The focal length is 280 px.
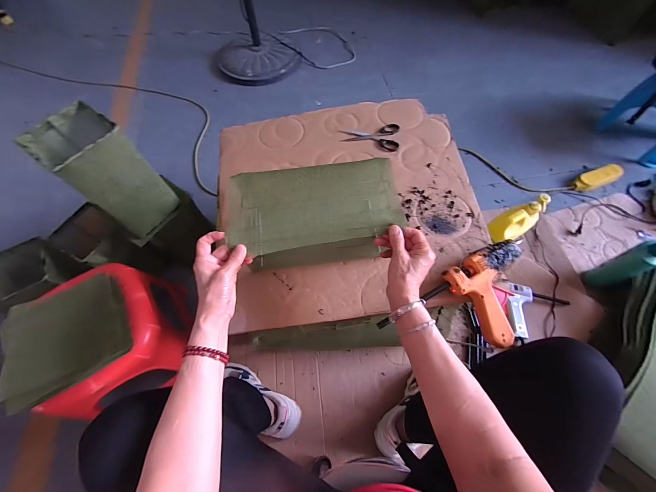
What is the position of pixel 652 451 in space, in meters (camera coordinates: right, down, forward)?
(0.667, 0.422, 0.576)

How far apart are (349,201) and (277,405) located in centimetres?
52.5

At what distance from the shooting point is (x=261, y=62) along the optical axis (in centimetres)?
136.1

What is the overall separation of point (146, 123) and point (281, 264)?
1.156 meters

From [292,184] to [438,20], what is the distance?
1800 mm

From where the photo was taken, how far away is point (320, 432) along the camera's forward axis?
71.8cm

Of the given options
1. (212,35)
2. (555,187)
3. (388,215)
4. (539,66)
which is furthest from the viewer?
(212,35)

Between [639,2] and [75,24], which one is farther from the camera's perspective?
[75,24]

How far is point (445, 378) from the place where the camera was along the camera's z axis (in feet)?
1.160

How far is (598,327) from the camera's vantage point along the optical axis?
76.1 centimetres

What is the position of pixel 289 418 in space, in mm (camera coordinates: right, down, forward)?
(-93, 413, 674)

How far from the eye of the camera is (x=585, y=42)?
1.482 meters

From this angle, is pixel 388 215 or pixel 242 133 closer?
pixel 388 215

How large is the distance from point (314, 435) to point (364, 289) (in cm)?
44.3

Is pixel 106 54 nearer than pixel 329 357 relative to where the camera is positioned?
No

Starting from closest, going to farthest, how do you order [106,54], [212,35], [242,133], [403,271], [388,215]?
[403,271] → [388,215] → [242,133] → [212,35] → [106,54]

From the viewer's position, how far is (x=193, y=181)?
109.5cm

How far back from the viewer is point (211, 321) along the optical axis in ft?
1.281

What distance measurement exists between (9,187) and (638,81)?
8.790 feet

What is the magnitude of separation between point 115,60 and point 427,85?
75.64 inches

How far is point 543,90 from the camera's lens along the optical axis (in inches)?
48.89

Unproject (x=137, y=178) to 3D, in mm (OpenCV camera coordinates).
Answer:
(-427, -151, 628)

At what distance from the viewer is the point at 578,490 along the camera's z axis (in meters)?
0.374
